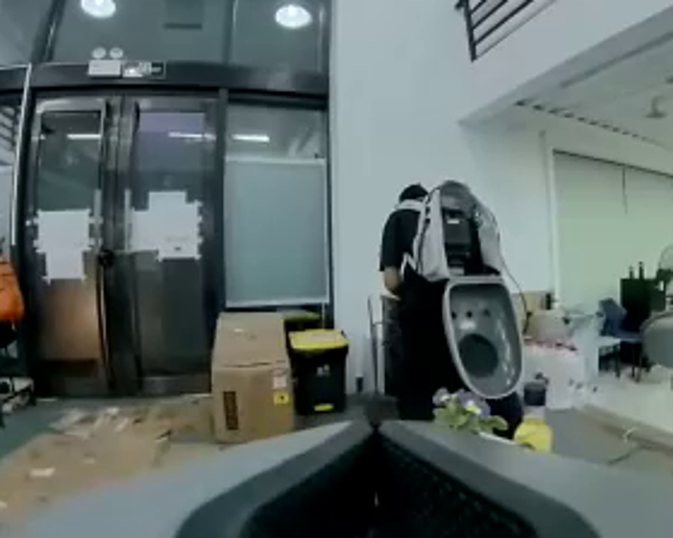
Prompt: how far away is pixel <258, 195> from the camera in this shot
Response: 2.94 meters.

Prompt: Depth-wise, pixel <385, 337> or pixel <611, 291>: which comes first?
Response: Pixel <385, 337>.

Prompt: Pick the nearer of pixel <102, 210> and pixel <575, 440>.
Response: Pixel <575, 440>.

Prompt: please estimate depth for pixel <118, 85>
Response: 2.51 meters.

